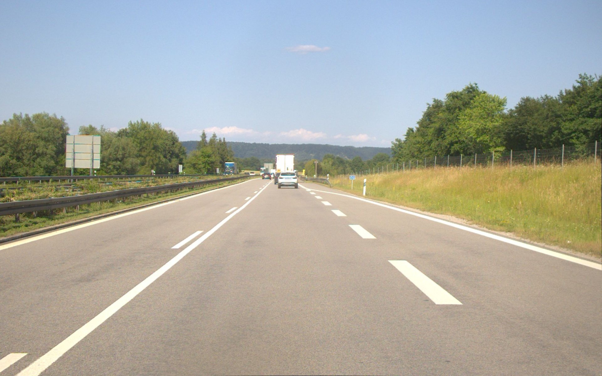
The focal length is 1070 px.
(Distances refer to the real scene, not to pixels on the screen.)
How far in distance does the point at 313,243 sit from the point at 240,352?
13.1 metres

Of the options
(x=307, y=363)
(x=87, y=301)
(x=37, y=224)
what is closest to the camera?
(x=307, y=363)

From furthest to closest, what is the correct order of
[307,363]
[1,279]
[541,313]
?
[1,279] > [541,313] > [307,363]

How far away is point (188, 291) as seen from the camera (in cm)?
1334

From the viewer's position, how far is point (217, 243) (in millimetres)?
22026

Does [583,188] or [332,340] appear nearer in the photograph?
[332,340]

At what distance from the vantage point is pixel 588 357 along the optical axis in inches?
347

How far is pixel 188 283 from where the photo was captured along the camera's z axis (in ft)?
47.0

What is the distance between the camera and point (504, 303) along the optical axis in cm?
1238

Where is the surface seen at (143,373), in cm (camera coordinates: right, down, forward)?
(-117, 142, 811)

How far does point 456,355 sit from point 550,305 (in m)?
3.69

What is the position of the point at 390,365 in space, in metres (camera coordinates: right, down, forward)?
(0.72, 1.41, 8.42)

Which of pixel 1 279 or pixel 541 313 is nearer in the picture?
pixel 541 313

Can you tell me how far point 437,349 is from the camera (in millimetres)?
9212

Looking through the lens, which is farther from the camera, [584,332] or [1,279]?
[1,279]

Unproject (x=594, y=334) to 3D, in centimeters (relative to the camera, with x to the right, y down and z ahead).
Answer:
(279, 141, 1013)

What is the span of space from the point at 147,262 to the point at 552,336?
9077 mm

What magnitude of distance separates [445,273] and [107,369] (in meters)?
8.58

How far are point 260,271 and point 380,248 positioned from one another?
5.27 metres

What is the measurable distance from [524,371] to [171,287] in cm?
658

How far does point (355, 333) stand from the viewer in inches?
393

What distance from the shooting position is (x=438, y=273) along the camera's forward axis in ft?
51.9

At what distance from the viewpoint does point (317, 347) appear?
366 inches
